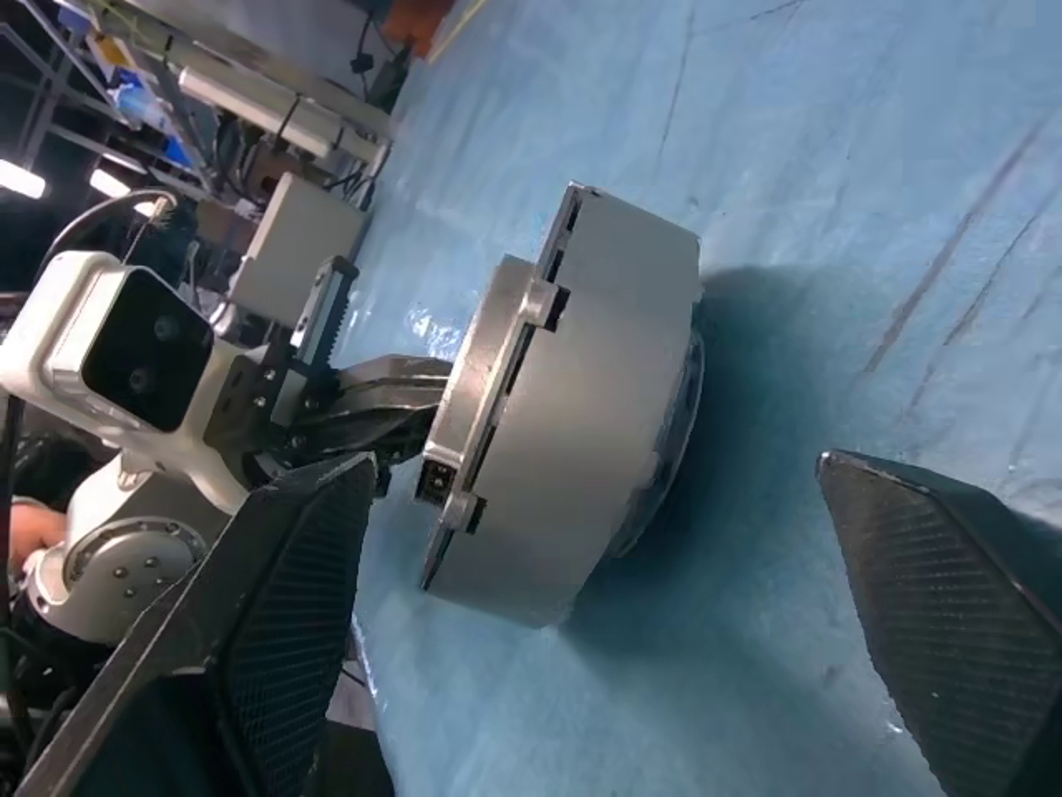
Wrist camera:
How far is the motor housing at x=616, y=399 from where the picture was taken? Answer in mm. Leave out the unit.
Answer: 117
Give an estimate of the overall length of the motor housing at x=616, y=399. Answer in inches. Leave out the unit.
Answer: 3.4
